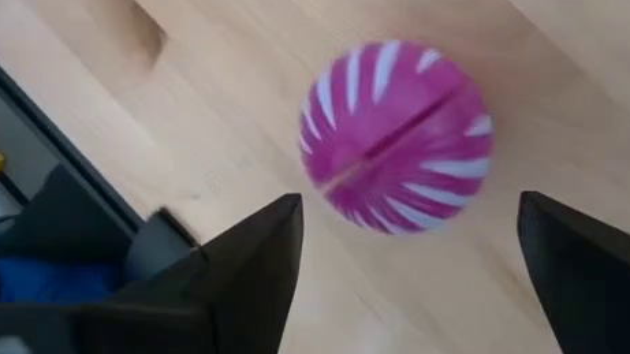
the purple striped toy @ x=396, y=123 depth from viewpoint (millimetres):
108
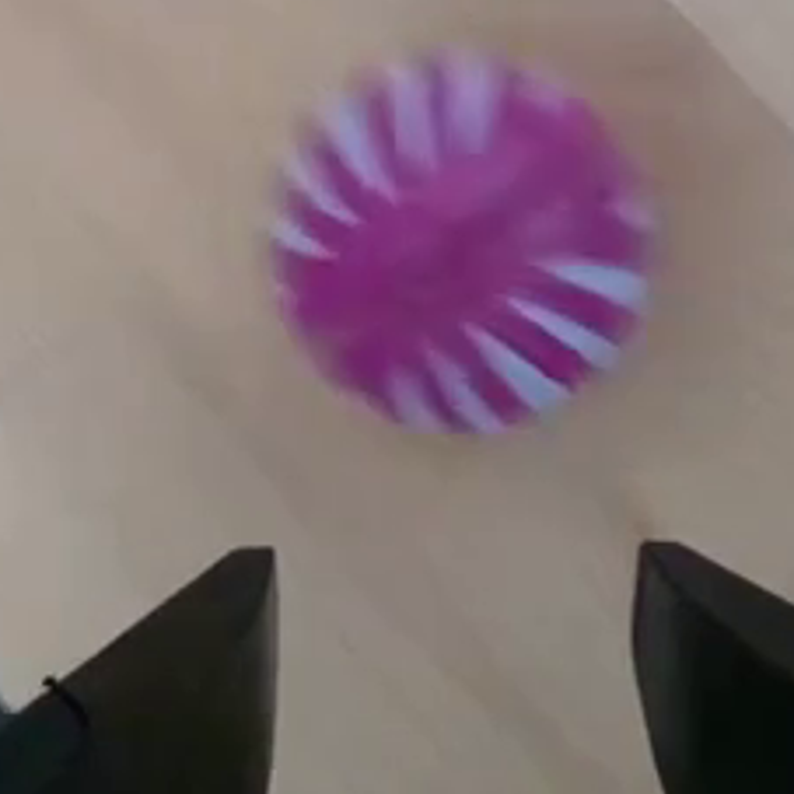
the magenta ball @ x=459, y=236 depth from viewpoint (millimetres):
153
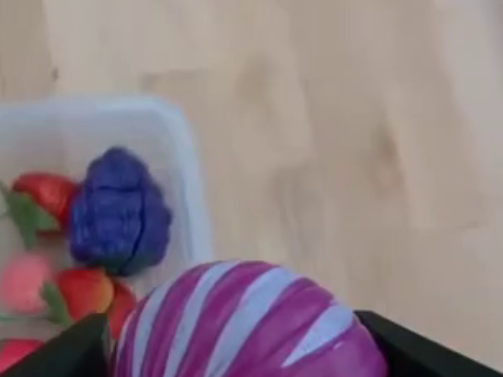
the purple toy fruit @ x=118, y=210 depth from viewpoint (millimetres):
236
